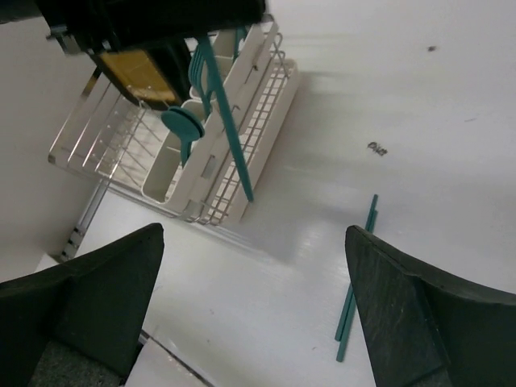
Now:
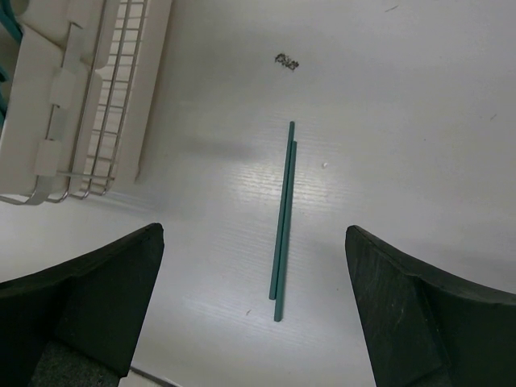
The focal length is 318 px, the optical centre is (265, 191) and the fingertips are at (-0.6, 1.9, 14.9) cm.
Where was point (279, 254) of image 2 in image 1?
[349, 302]
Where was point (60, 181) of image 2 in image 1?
[199, 207]
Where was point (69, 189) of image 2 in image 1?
[201, 215]
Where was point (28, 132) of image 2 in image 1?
[194, 170]
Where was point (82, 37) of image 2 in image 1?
[238, 115]
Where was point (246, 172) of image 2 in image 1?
[331, 230]
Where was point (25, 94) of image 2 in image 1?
[200, 146]
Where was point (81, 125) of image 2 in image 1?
[220, 173]
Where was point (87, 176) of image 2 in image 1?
[212, 208]
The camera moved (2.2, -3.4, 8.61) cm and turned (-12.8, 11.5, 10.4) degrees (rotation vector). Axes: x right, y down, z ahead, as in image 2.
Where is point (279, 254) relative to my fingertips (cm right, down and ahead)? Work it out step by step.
In image 1: (349, 302)
Lens distortion: small
Without the rotation = (349, 302) rotated by (12.8, -11.5, -10.4) degrees = (292, 215)
Disparity in y = 215 - 254 = -39 px
Pixels from centre = 215 - 191 = 24 px
Depth = (focal length · move down - pixels from centre · move ahead) / disparity = (318 · (-3.4) - 24 · 8.61) / (-39) = (-1081.2 - 206.64) / (-39) = -1287.84 / (-39) = 33.0 cm
Right of the camera = (x - centre x) · depth / focal length = (279 - 265) · 33.0 / 318 = 1.5 cm
Down from the camera = (y - centre y) · depth / focal length = (254 - 191) · 33.0 / 318 = 6.5 cm
Offset = (right, down, depth) - fingertips = (1.5, 6.5, 33.0) - (-0.6, 1.9, 14.9) = (2.1, 4.6, 18.1) cm
Between the fingers? no
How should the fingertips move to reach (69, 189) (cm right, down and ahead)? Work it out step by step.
In image 1: (201, 215)
Lens distortion: small
Without the rotation = (201, 215) rotated by (12.8, -11.5, -10.4) degrees = (130, 161)
Disparity in x = 130 - 69 = 61 px
Pixels from centre = 130 - 265 = -135 px
Depth = (focal length · move right - pixels from centre · move ahead) / disparity = (318 · 2.2 - (-135) · 8.61) / 61 = (699.6 - (-1162.35)) / 61 = 1861.95 / 61 = 30.5 cm
Right of the camera ≈ -19.0 cm
Down from the camera ≈ -0.2 cm
Offset = (right, down, depth) - fingertips = (-19.0, -0.2, 30.5) - (-0.6, 1.9, 14.9) = (-18.4, -2.1, 15.6) cm
Between the fingers? no
